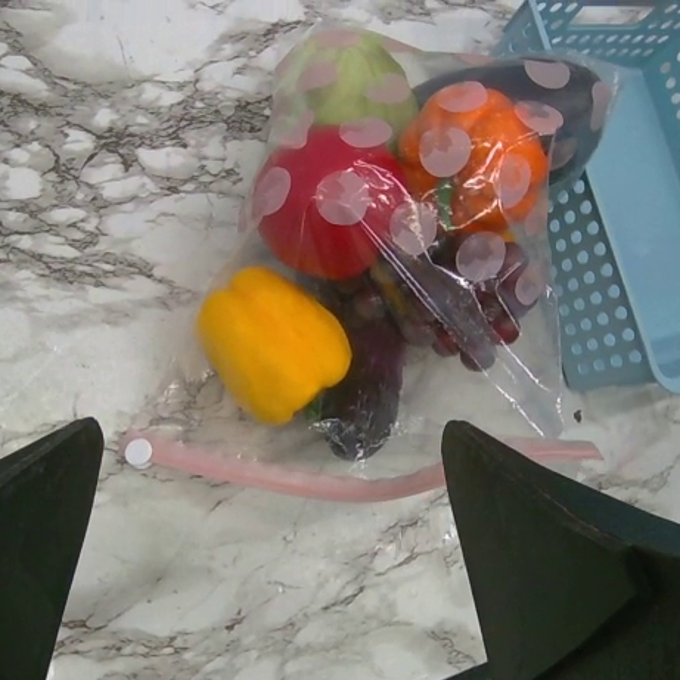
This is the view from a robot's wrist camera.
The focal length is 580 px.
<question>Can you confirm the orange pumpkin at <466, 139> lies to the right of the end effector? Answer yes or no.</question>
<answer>Yes</answer>
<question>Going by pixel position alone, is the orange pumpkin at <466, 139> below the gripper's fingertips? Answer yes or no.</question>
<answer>No</answer>
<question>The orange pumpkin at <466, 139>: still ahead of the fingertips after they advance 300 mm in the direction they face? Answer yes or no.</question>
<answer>No</answer>
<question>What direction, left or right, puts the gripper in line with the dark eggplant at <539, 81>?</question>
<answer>right</answer>
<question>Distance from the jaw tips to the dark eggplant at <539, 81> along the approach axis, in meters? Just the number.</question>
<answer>0.228</answer>
